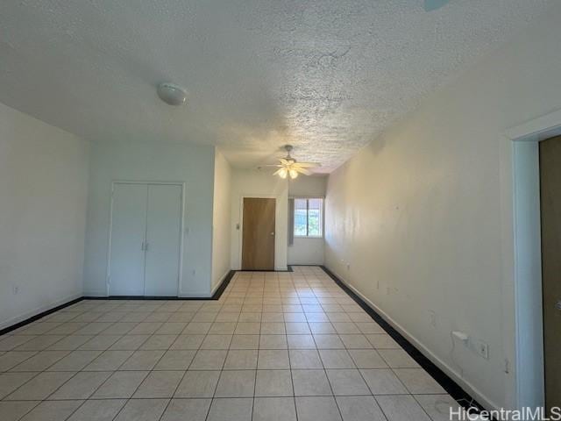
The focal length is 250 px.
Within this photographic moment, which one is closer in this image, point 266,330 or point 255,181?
point 266,330

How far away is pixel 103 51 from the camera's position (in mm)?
1890

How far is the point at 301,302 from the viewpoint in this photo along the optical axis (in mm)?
4102

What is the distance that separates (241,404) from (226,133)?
3.19 m

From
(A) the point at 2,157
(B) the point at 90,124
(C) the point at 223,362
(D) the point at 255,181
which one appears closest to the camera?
(C) the point at 223,362

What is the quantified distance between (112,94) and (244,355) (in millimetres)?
2947

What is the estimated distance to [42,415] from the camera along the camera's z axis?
5.57 ft

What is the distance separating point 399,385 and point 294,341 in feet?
3.55

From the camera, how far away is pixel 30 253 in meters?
3.24

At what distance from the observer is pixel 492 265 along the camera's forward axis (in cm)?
176

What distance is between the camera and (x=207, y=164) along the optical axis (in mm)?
4328

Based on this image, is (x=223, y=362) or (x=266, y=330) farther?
(x=266, y=330)

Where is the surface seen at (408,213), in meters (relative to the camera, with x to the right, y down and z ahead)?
(1.45, 0.03, 2.82)

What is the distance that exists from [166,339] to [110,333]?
706 millimetres

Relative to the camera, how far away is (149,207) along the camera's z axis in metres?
4.27

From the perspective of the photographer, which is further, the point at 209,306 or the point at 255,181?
the point at 255,181

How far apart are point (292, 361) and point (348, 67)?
2.64m

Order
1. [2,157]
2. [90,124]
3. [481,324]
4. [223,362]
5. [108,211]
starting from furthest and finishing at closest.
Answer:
[108,211] → [90,124] → [2,157] → [223,362] → [481,324]

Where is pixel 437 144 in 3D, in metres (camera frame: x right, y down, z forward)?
(1.48, -0.62, 2.35)

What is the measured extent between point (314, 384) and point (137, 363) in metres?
1.62

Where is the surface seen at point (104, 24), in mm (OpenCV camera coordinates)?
(-1144, -1212, 1630)

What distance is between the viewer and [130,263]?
4.21m

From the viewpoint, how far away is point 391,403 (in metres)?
1.85
